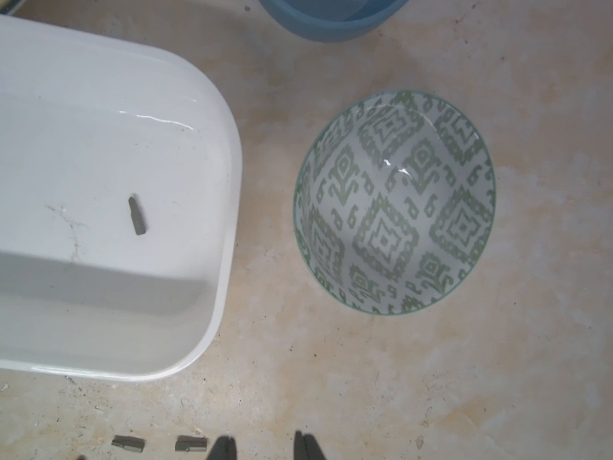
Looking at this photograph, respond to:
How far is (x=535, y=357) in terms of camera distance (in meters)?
0.28

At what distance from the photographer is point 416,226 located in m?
0.23

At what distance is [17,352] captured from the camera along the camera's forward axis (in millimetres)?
149

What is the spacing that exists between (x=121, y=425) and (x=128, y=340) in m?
0.09

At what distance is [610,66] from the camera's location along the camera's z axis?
0.891 ft

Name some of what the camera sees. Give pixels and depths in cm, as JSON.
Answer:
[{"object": "patterned bowl", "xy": [395, 200], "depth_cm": 23.7}]

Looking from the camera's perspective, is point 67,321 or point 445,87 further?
point 445,87

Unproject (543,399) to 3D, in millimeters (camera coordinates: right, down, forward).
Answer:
(204, 139, 287)

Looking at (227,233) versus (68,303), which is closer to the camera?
(227,233)

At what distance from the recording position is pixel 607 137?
0.905 ft

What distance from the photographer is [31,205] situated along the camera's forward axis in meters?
0.20

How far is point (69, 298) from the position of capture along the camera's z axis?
0.20 m

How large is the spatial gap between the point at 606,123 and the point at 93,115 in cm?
37.7

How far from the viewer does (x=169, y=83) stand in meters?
0.17

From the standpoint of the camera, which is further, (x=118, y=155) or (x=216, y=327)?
(x=118, y=155)

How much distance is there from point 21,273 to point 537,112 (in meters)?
0.40

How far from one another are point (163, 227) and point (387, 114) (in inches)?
6.45

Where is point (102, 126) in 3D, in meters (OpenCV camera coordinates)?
(-0.141, -0.066, 0.203)
